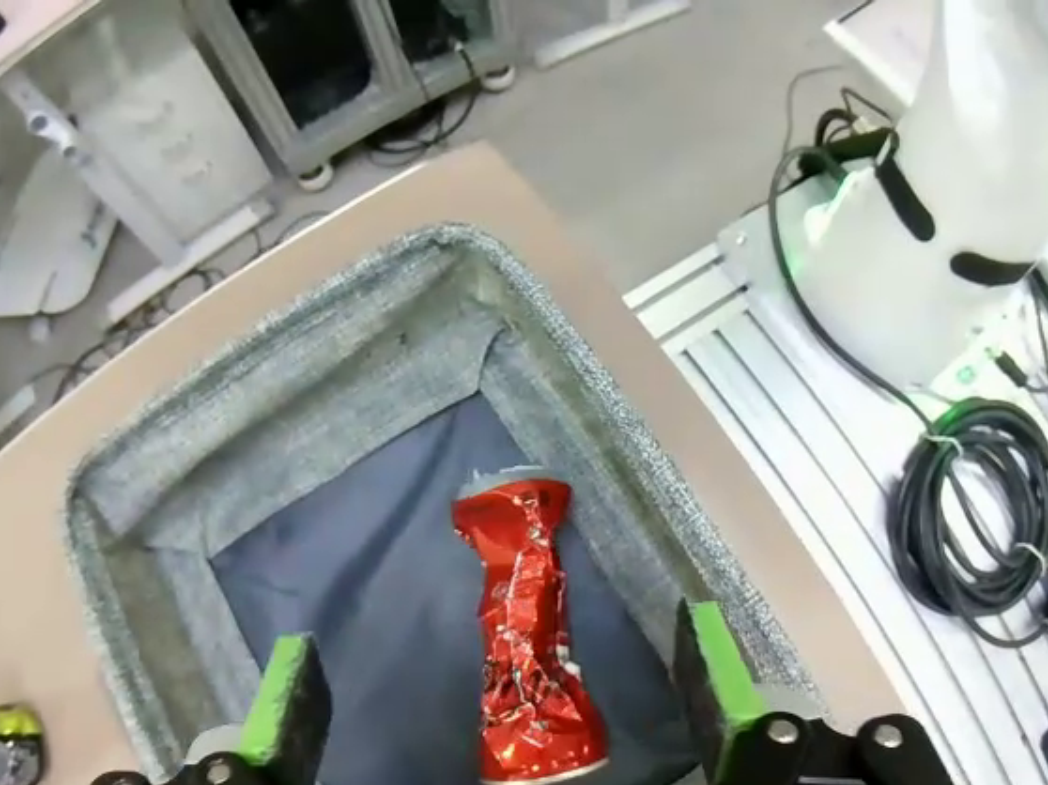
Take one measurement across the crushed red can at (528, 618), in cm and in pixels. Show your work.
Actual size ≈ 12.2 cm
Opposite edges: (512, 470), (546, 782)
Size in the image = √((546 − 512)² + (782 − 470)²) = 314 px
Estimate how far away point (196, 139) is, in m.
1.248
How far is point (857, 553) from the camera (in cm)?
41.0
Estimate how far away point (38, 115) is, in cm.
89.5
